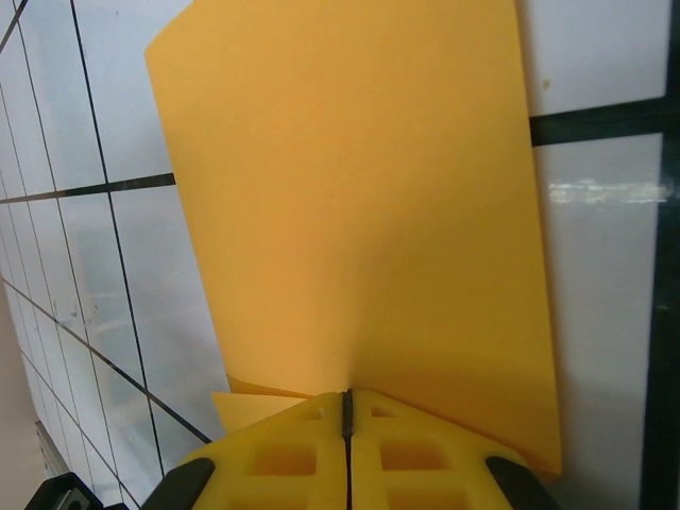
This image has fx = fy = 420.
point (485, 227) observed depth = 6.7 cm
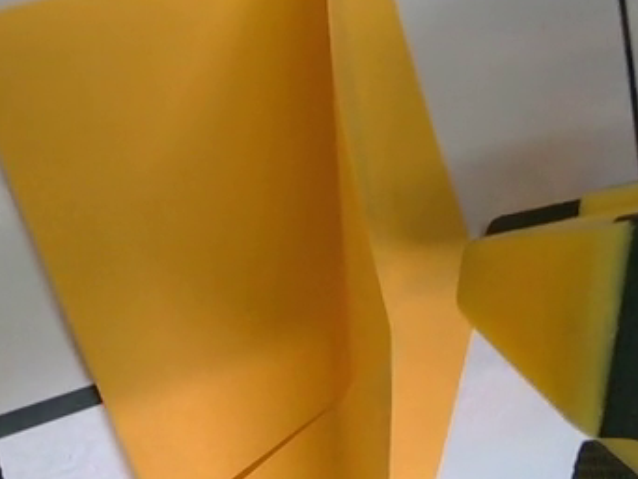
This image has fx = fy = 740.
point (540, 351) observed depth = 12.8 cm
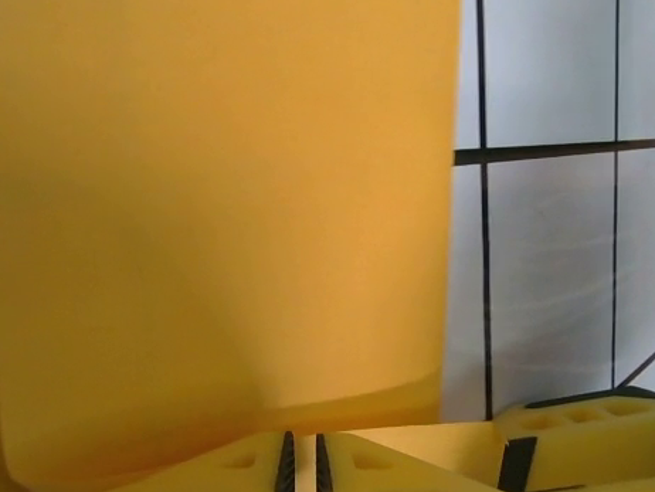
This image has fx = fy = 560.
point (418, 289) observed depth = 13.0 cm
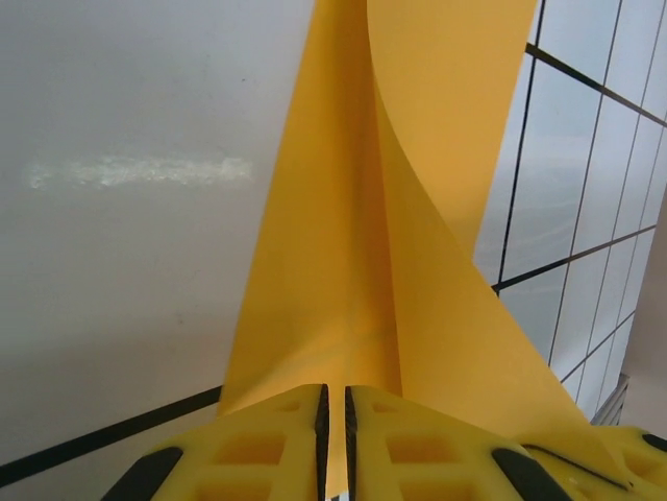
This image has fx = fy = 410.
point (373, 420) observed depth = 7.3 cm
